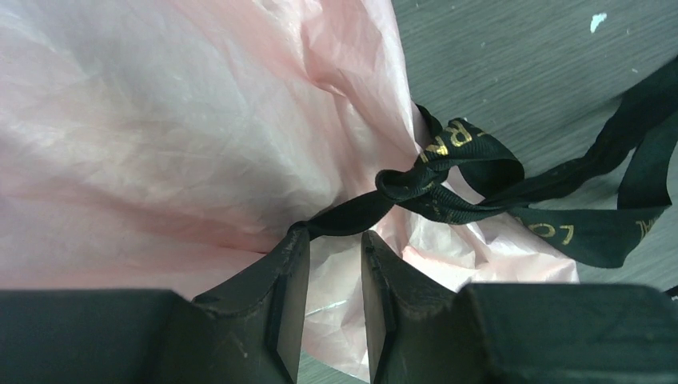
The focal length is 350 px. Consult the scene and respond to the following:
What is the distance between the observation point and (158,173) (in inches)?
4.13

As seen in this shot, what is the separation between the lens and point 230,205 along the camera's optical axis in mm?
119

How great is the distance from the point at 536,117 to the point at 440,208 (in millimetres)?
109

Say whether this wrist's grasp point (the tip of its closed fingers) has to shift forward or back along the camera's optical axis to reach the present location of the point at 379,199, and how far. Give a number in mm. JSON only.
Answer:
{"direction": "back", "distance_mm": 24}

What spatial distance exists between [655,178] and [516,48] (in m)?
0.12

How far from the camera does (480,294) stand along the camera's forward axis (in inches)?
1.33

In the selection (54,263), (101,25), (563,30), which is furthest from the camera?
(563,30)

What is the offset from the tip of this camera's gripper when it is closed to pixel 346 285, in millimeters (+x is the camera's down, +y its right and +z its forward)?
(23, 6, 7)

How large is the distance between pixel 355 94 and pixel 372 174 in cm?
3.0

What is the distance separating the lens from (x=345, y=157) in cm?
12.8

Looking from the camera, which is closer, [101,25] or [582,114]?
[101,25]

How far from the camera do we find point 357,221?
0.427 ft

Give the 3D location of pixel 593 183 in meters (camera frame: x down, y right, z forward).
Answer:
(-0.006, 0.151, 0.203)

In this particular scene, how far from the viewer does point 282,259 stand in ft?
0.34

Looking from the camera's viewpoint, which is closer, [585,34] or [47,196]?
[47,196]

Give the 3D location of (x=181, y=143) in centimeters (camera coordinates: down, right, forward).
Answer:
(-1.5, -4.6, 10.2)

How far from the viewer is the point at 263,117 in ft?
0.35

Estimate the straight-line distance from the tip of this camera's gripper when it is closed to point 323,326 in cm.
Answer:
4.5

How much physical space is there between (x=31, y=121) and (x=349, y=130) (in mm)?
92

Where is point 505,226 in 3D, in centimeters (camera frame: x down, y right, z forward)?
(1.3, 6.7, 13.8)

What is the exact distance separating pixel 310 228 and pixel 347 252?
2.5 centimetres

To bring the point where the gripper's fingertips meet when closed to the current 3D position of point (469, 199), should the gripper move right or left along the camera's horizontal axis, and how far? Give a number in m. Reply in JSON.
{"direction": "right", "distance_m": 0.052}

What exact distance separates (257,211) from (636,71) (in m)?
0.21

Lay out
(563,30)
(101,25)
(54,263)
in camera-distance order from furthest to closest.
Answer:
(563,30)
(54,263)
(101,25)

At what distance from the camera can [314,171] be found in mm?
121

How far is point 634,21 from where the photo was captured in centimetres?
17.9
